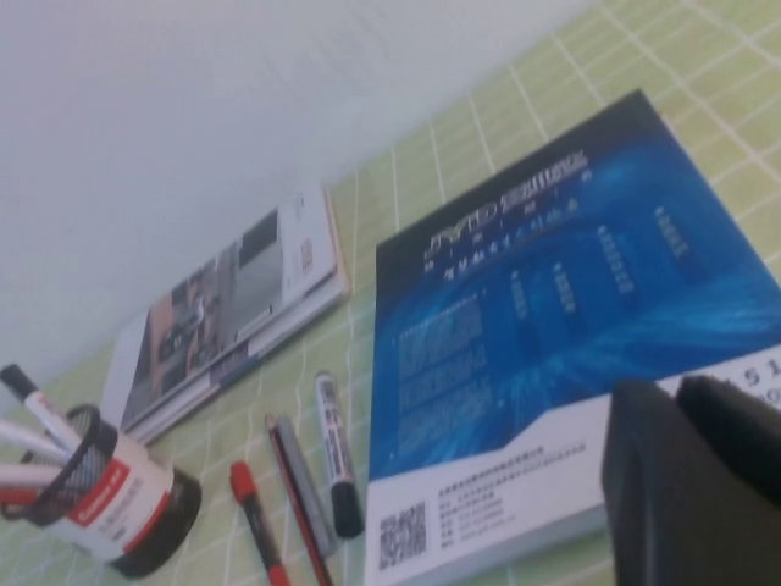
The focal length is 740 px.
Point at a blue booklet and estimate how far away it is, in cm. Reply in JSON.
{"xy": [548, 305], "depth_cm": 37.7}
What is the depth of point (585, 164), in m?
0.442
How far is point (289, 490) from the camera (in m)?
0.450
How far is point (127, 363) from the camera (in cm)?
72.7
